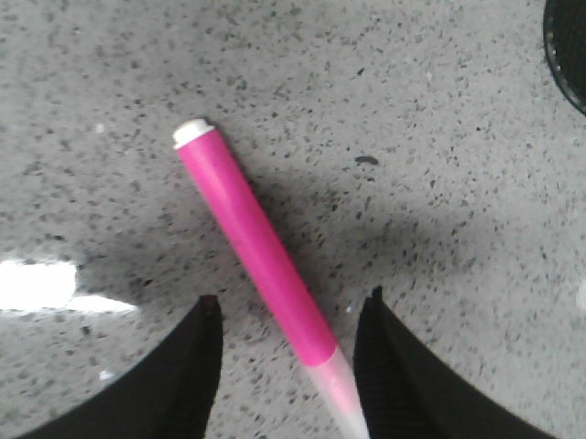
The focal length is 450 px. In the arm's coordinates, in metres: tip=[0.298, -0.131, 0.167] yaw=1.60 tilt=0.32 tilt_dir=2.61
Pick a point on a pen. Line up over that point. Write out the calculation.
Pen: pixel (247, 238)
Going straight down, the gripper lands at: (267, 283)
Gap right in the image: about -0.008 m
Gap up in the image: about 0.016 m
Image right, in the arm's axes = (cos(yaw), sin(yaw)) = (cos(1.60), sin(1.60)) = (-0.029, 1.000)
Image up, in the arm's axes = (-sin(yaw), cos(yaw)) = (-1.000, -0.029)
Move = gap right * image right + gap up * image up = -0.008 * (-0.029, 1.000) + 0.016 * (-1.000, -0.029) = (-0.016, -0.008) m
Target = tip + move = (0.298, -0.131) + (-0.016, -0.008) = (0.282, -0.139) m
Distance to move = sqrt((-0.016)^2 + (-0.008)^2) = 0.018 m
Lined up already (within 0.02 m)? 0.018 < 0.02, so yes
